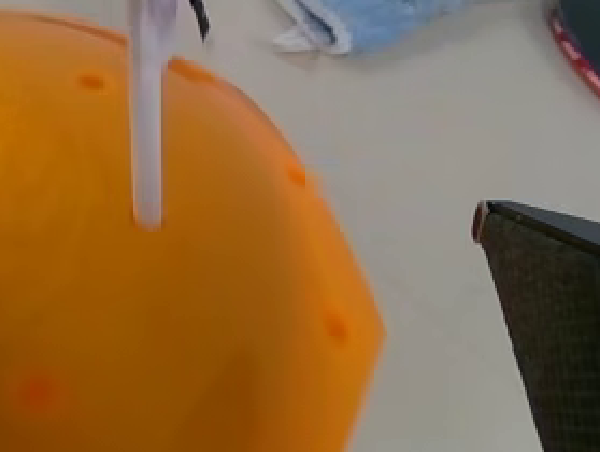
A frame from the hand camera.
<question>Would you say the spot at pixel (x=310, y=76) lies more than 0.23 m from where the camera is? True or false?</question>
<answer>true</answer>
<question>does the spot at pixel (x=573, y=248) sit further than 0.04 m away from the lens
True or false?</question>
<answer>true</answer>
<question>I need the actual distance from the spot at pixel (x=297, y=24) to the spot at pixel (x=573, y=248), not the on-screen one. (in meters)</question>
<answer>0.353</answer>
<question>Work out how far the spot at pixel (x=465, y=11) is from the camera's viewpoint. (in meters)</question>
<answer>0.452</answer>
<question>If I'm looking through this camera, how far away is the spot at pixel (x=508, y=5) (meters)?</question>
<answer>0.462</answer>
<question>How far is the spot at pixel (x=310, y=76) to the spot at pixel (x=536, y=78) (meters)?</question>
<answer>0.109</answer>
